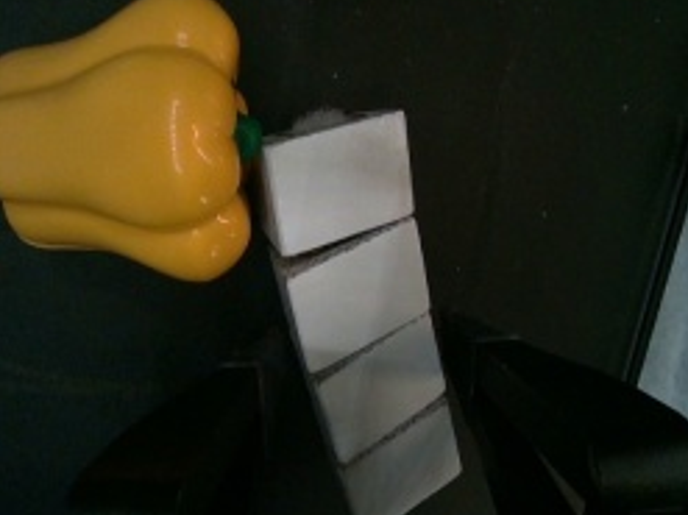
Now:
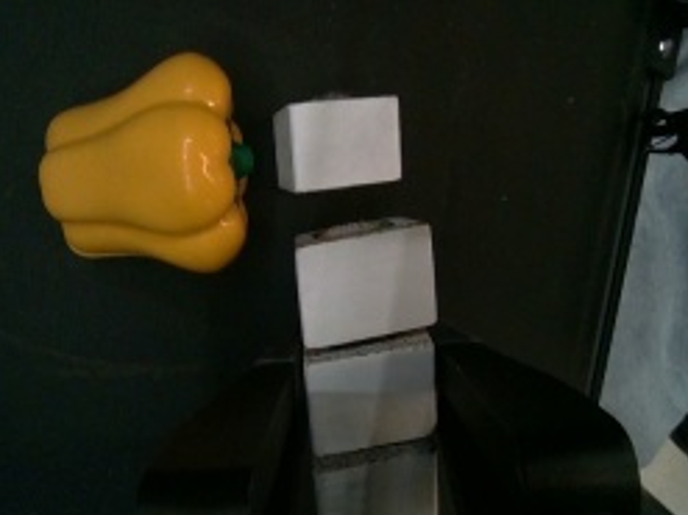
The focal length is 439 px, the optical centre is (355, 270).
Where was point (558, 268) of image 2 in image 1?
[596, 297]
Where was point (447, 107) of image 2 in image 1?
[489, 100]
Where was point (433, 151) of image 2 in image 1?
[469, 151]
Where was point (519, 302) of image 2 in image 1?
[552, 332]
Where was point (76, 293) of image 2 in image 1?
[27, 289]
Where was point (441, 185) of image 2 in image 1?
[476, 191]
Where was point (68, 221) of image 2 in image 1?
[12, 199]
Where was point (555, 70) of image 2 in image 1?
[611, 71]
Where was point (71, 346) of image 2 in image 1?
[17, 354]
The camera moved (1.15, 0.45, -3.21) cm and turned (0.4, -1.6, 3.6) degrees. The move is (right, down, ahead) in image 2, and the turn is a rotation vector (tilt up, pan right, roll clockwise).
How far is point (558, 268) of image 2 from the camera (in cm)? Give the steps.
In image 1: (596, 297)
Lens distortion: small
Corrected for the turn = (596, 297) rotated by (-0.4, 1.6, -3.6) degrees = (614, 285)
Parallax in x = 614 − 558 = 56 px
Pixels from centre = 614 − 355 = 259 px
Depth = (focal length × move right − pixels from centre × move ahead) / parallax = (439 × 1.15 − 259 × (-3.21)) / 56 = (504.85 − (-831.39)) / 56 = 1336.24 / 56 = 23.9 cm
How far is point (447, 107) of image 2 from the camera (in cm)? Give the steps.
In image 1: (489, 100)
Lens distortion: small, but non-square pixels can throw off triangulation
Depth by eye ≈ 20.1 cm
